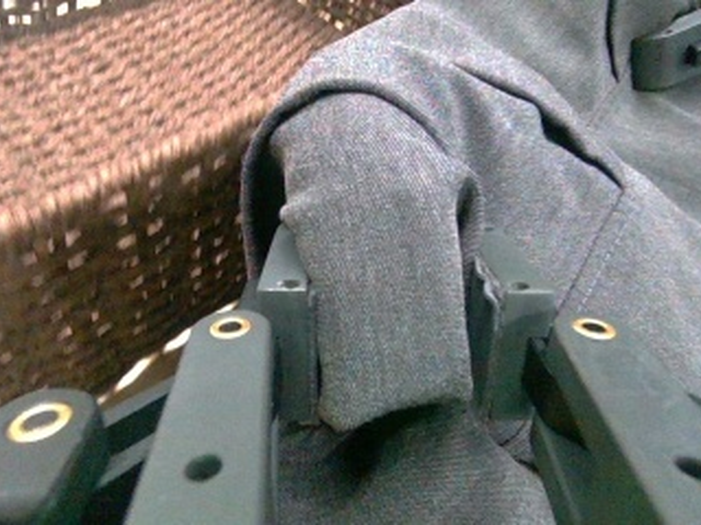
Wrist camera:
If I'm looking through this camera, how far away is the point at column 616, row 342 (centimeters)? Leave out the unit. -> 7.0
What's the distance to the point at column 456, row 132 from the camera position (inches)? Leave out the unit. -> 4.4
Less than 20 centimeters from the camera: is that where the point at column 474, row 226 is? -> Yes
